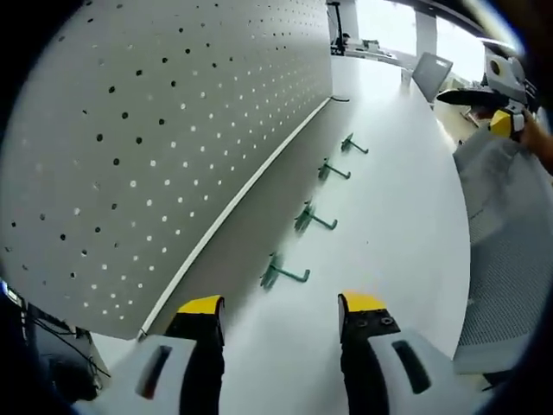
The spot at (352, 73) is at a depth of 67.9 centimetres.
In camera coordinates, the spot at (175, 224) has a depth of 17.2 centimetres.
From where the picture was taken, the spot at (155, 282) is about 16.2 centimetres away.
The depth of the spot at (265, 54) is 18.1 centimetres.
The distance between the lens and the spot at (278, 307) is 16.6 centimetres.
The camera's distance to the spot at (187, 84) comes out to 12.1 centimetres.
